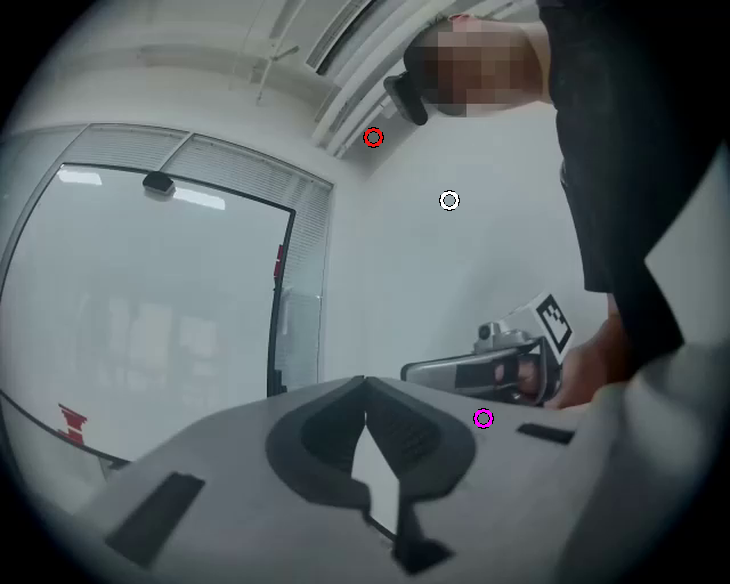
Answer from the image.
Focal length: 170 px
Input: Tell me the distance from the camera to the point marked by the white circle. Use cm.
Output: Estimated at 68.8 cm.
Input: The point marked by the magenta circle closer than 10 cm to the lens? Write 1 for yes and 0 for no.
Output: 1
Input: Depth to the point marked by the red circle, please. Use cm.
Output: The point marked by the red circle sits about 143.4 cm away.
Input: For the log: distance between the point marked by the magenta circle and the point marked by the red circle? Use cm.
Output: My estimate is 216.2 cm.
